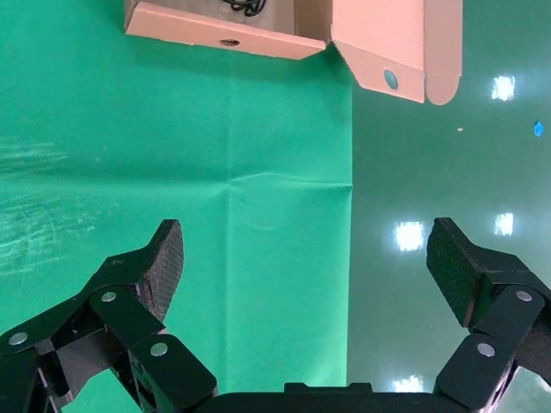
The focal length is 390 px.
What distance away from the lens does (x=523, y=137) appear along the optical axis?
0.640 meters

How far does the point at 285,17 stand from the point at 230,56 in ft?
0.245

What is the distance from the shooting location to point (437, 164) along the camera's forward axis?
1.755 ft

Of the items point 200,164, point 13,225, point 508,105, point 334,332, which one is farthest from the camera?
point 508,105

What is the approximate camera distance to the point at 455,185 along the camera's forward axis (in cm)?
55.8

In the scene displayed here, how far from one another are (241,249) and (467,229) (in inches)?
14.72

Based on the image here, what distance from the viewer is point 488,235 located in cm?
60.7

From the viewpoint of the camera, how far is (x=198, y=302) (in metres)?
0.376

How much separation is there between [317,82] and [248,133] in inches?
4.14

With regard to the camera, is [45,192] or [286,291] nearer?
[45,192]

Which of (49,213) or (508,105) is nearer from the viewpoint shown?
(49,213)

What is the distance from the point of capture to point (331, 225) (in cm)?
45.0

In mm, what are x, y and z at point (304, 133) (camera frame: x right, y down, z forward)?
(32, -80, 426)

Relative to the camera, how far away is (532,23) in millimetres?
634

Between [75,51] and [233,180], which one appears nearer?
[75,51]

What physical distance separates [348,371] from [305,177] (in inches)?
9.78

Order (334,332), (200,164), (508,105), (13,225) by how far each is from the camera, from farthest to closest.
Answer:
1. (508,105)
2. (334,332)
3. (200,164)
4. (13,225)

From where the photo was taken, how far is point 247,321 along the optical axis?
40.3 centimetres

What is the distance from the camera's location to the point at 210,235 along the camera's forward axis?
0.380m

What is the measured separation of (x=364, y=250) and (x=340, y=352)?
0.127 metres

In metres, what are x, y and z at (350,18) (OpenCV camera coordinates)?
(0.081, -0.203, 0.416)

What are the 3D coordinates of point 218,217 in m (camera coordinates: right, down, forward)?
(-0.057, 0.011, 0.383)

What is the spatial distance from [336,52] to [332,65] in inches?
0.62
